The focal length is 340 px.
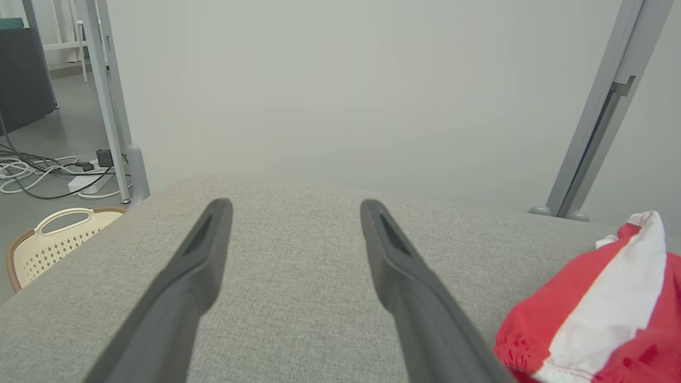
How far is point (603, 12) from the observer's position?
1.836 feet

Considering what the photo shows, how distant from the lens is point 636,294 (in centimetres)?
23.9

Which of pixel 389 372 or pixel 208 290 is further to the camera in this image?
pixel 389 372

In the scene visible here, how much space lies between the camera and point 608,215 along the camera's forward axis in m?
0.71

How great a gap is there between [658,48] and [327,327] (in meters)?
0.69

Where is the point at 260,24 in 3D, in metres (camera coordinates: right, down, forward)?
(-0.161, -0.335, 0.660)

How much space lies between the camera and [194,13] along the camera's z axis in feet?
2.20

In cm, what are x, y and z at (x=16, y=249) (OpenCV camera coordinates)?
(-66.7, 12.1, 62.0)

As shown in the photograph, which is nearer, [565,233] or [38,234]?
[565,233]

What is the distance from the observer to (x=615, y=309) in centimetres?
22.6

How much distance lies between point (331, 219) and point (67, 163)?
4.694 ft

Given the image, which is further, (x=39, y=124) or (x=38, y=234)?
(x=39, y=124)

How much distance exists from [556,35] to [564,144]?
0.648 feet

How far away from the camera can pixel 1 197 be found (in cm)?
105.3

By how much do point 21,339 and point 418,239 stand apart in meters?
0.34

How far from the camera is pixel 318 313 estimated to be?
25.7 cm

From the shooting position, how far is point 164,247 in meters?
0.31

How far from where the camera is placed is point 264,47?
26.79 inches

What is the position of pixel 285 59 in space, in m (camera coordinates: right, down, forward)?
(-0.114, -0.272, 0.684)

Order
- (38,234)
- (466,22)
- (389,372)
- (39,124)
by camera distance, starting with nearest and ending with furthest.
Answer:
(389,372)
(466,22)
(38,234)
(39,124)

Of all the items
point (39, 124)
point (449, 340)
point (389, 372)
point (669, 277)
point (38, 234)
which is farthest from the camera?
point (39, 124)

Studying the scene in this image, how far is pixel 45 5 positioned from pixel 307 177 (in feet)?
8.84

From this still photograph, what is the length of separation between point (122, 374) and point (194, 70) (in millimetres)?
800
